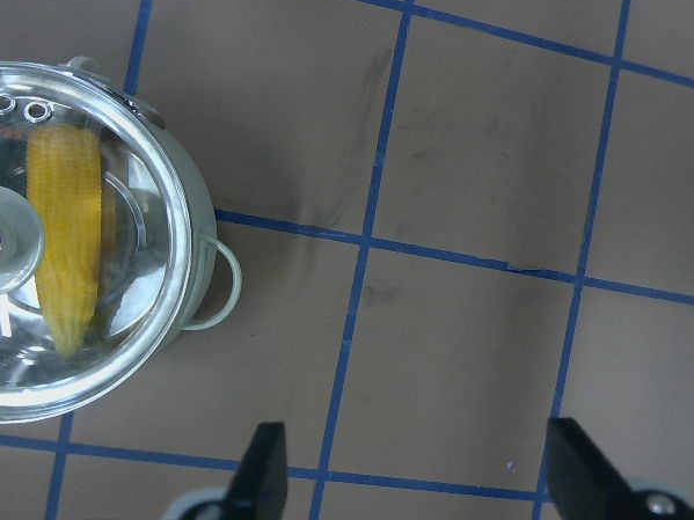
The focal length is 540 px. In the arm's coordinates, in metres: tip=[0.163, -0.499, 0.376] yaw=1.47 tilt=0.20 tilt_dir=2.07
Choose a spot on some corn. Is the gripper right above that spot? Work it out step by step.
Corn: pixel (63, 166)
Going straight down, the gripper lands at: (324, 308)
Gap right in the image ≈ -0.201 m
Gap up in the image ≈ 0.123 m
Image right, in the arm's axes = (cos(yaw), sin(yaw)) = (cos(1.47), sin(1.47)) = (0.101, 0.995)
Image up, in the arm's axes = (-sin(yaw), cos(yaw)) = (-0.995, 0.101)
Move = gap right * image right + gap up * image up = -0.201 * (0.101, 0.995) + 0.123 * (-0.995, 0.101) = (-0.143, -0.188) m
Target = tip + move = (0.163, -0.499) + (-0.143, -0.188) = (0.020, -0.687) m
Distance to move = sqrt((-0.143)^2 + (-0.188)^2) = 0.236 m
Lined up (within 0.02 m)? 0.236 >= 0.02, so no
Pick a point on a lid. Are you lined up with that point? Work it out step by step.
Lid: pixel (96, 224)
Going straight down, the gripper lands at: (324, 308)
Gap right in the image ≈ -0.186 m
Gap up in the image ≈ 0.082 m
Image right, in the arm's axes = (cos(yaw), sin(yaw)) = (cos(1.47), sin(1.47)) = (0.101, 0.995)
Image up, in the arm's axes = (-sin(yaw), cos(yaw)) = (-0.995, 0.101)
Move = gap right * image right + gap up * image up = -0.186 * (0.101, 0.995) + 0.082 * (-0.995, 0.101) = (-0.100, -0.177) m
Target = tip + move = (0.163, -0.499) + (-0.100, -0.177) = (0.063, -0.676) m
Distance to move = sqrt((-0.100)^2 + (-0.177)^2) = 0.203 m
Lined up (within 0.02 m)? 0.203 >= 0.02, so no
